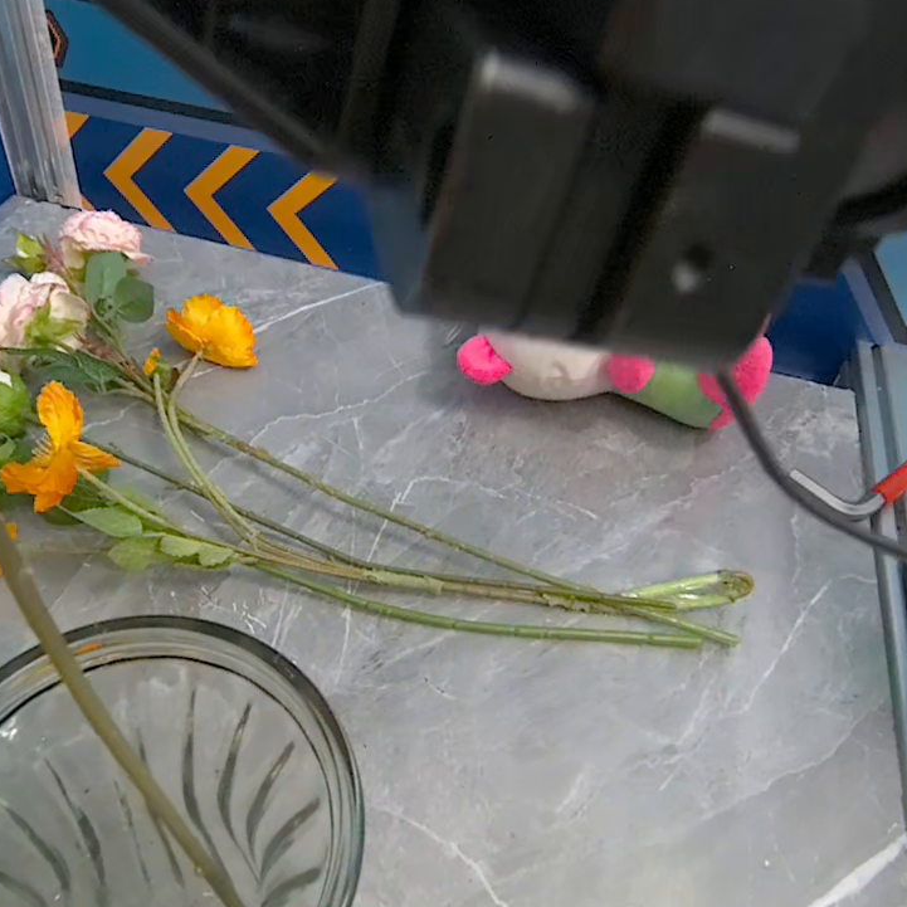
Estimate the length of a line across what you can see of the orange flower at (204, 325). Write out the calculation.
Actual span ≈ 6.3 cm
Opposite edges: (172, 309), (254, 351)
Span in the image = √((254 − 172)² + (351 − 309)²) = 92 px
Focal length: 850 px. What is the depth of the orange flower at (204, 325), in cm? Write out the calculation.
Distance = focal length × actual span ÷ span in the image = 850 × 6.3 ÷ 92 = 58.2 cm
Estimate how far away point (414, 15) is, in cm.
7.3
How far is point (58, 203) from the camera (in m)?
0.809
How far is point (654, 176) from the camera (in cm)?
6.2
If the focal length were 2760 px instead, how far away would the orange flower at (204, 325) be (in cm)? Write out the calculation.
Distance = focal length × actual span ÷ span in the image = 2760 × 6.3 ÷ 92 = 189.0 cm
